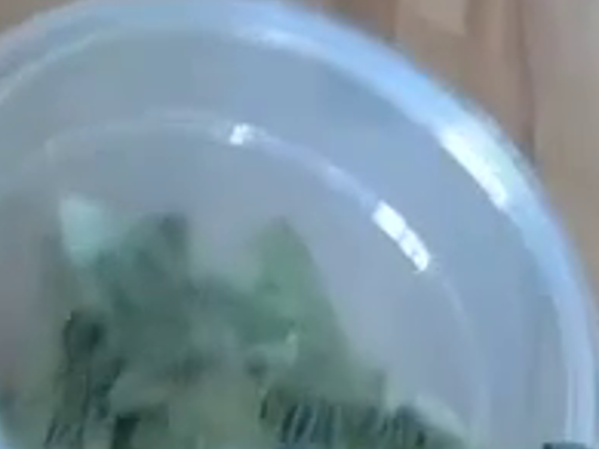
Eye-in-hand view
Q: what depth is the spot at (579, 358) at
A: Approx. 0.154 metres.
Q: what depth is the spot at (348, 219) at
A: Approx. 0.180 metres.
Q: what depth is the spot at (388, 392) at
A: Approx. 0.162 metres.
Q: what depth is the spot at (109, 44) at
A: Approx. 0.153 metres.
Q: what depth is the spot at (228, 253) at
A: Approx. 0.175 metres.
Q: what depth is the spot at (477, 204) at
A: Approx. 0.171 metres.
